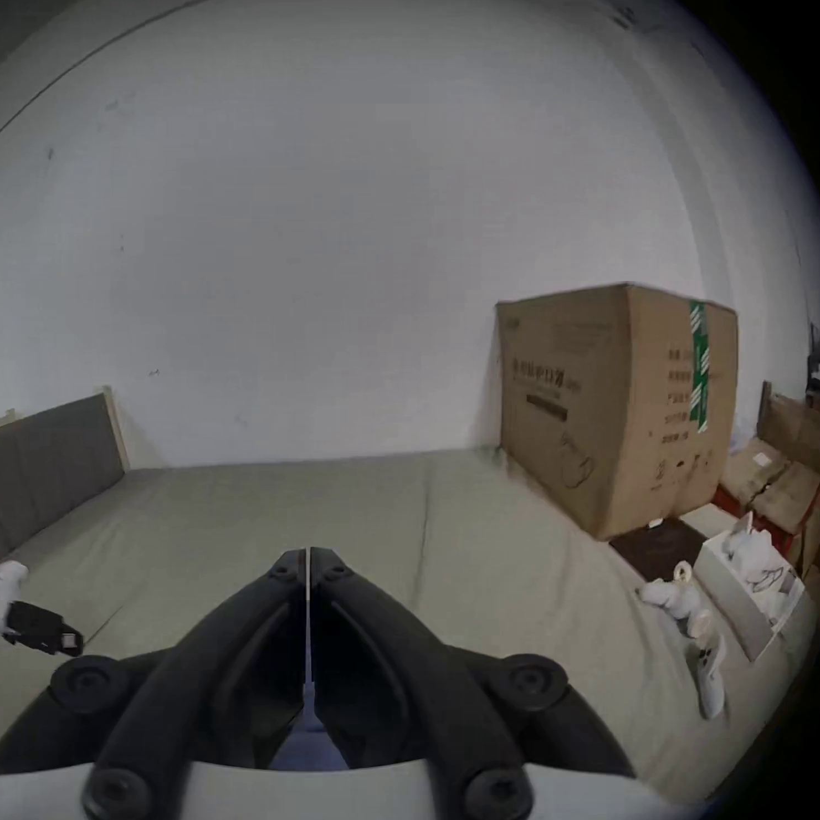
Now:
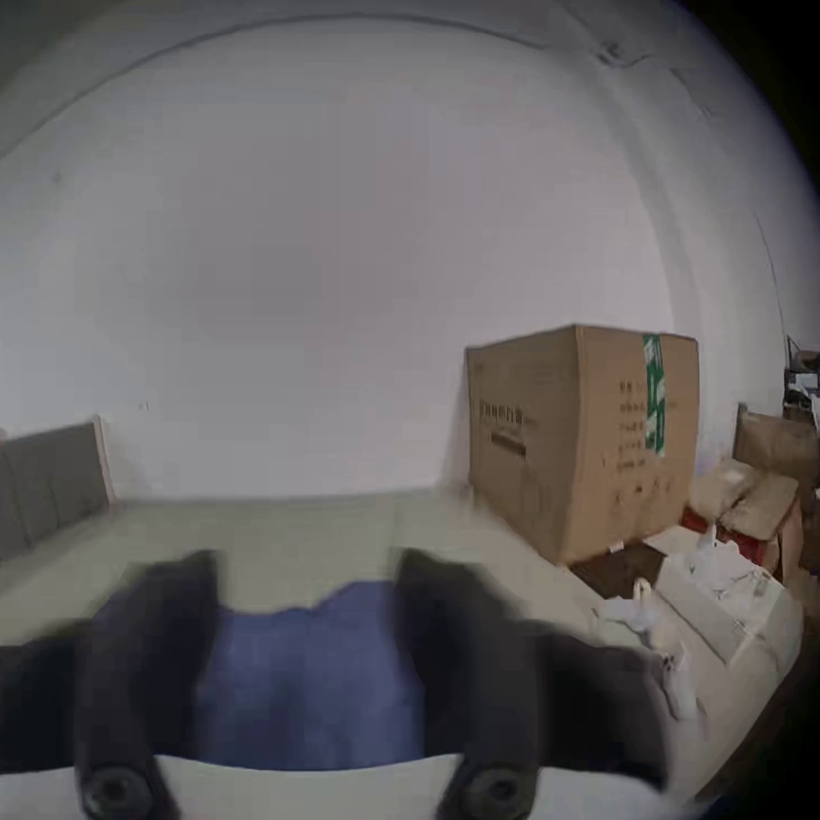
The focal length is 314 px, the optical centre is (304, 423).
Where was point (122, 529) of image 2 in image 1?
[138, 503]
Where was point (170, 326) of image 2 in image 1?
[179, 286]
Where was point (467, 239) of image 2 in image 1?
[496, 186]
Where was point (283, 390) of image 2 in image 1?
[304, 347]
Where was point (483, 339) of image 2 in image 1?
[516, 294]
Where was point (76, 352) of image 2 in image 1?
[81, 321]
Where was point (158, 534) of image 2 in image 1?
[177, 506]
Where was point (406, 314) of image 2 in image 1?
[433, 265]
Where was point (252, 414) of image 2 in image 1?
[271, 374]
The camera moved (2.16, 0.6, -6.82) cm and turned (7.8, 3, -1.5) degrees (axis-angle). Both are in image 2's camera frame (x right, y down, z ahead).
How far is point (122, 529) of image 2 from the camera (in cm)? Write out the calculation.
Same point in image 1: (138, 503)
Lens distortion: too large to triangulate
Estimated depth: about 90.5 cm
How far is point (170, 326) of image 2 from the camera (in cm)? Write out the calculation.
Same point in image 1: (179, 286)
Lens distortion: too large to triangulate
Estimated depth: about 112.8 cm
